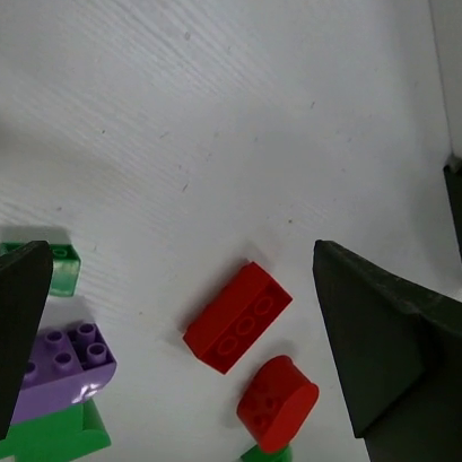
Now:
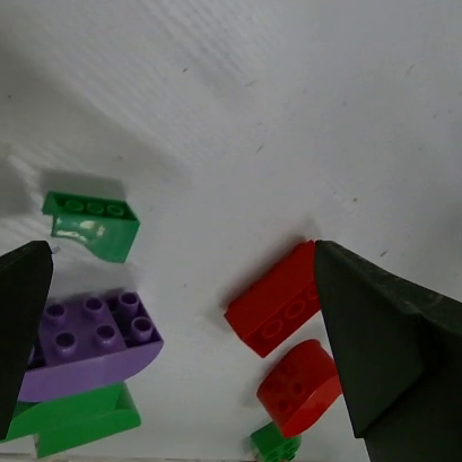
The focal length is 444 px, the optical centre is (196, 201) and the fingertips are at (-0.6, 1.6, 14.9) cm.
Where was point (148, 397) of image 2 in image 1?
[124, 424]
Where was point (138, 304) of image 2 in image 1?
[95, 333]
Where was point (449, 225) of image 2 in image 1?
[396, 235]
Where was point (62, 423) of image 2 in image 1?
[34, 444]
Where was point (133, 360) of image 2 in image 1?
[90, 381]
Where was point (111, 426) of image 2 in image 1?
[81, 447]
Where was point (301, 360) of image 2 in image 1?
[271, 376]
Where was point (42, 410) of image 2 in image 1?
[14, 433]
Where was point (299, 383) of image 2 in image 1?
[271, 397]
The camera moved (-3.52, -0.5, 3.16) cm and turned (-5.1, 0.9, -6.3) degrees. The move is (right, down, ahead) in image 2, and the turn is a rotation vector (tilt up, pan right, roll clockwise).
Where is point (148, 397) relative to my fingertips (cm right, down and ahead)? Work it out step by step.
In image 1: (124, 424)
Lens distortion: small
Without the rotation = (124, 424) rotated by (5.1, -0.9, 6.3) degrees = (99, 368)
Disparity in x = 99 - 148 = -49 px
Pixels from centre = 99 - 196 = -97 px
Depth = (focal length * move right - pixels from centre * move ahead) / disparity = (444 * (-3.52) - (-97) * 3.16) / (-49) = (-1562.88 - (-306.52)) / (-49) = -1256.36 / (-49) = 25.6 cm
Right of the camera = (x - centre x) * depth / focal length = (148 - 196) * 25.6 / 444 = -2.8 cm
Down from the camera = (y - centre y) * depth / focal length = (397 - 201) * 25.6 / 444 = 11.3 cm
From the fingertips = (right, down, depth) - fingertips = (-2.8, 11.3, 25.6) - (-0.6, 1.6, 14.9) = (-2.2, 9.7, 10.7) cm
If I closed now, would that point be between the fingertips? no
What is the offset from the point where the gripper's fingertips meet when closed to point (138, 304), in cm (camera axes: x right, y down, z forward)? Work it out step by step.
In image 1: (95, 333)
Lens distortion: small
Without the rotation = (95, 333) rotated by (5.1, -0.9, 6.3) degrees = (78, 280)
Disparity in x = 78 - 138 = -60 px
Pixels from centre = 78 - 196 = -118 px
Depth = (focal length * move right - pixels from centre * move ahead) / disparity = (444 * (-3.52) - (-118) * 3.16) / (-60) = (-1562.88 - (-372.88)) / (-60) = -1190 / (-60) = 19.8 cm
Right of the camera = (x - centre x) * depth / focal length = (138 - 196) * 19.8 / 444 = -2.6 cm
Down from the camera = (y - centre y) * depth / focal length = (304 - 201) * 19.8 / 444 = 4.6 cm
From the fingertips = (right, down, depth) - fingertips = (-2.6, 4.6, 19.8) - (-0.6, 1.6, 14.9) = (-2.0, 3.0, 4.9) cm
If I closed now, would that point be between the fingertips? no
